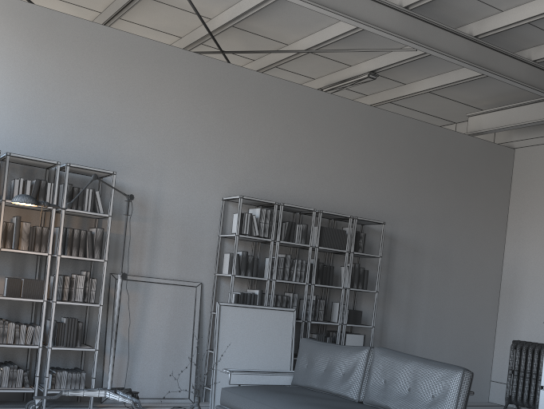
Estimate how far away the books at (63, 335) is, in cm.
665.4
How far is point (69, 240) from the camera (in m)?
6.645
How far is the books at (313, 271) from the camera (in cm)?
825.6
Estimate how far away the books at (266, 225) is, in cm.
779.4
